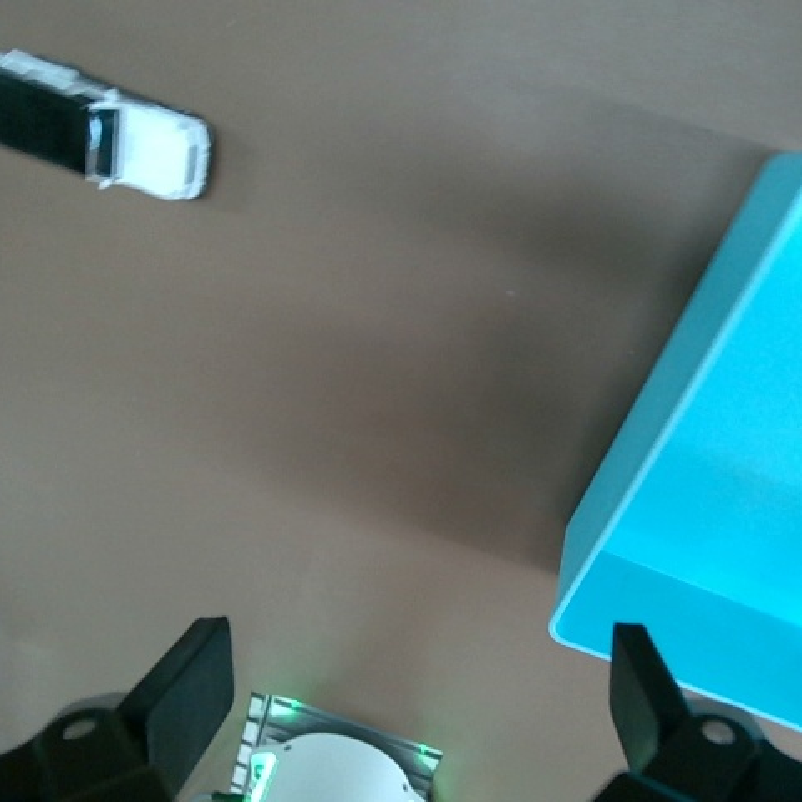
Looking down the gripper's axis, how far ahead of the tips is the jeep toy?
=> 22.7 cm
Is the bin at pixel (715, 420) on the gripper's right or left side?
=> Right
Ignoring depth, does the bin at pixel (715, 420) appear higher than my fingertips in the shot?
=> Yes
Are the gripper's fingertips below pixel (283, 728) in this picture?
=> No
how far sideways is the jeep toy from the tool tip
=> Left by 20.3 cm
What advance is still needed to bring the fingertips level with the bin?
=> 27.9 cm
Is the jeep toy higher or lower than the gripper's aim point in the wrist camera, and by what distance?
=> Up by 19.3 cm
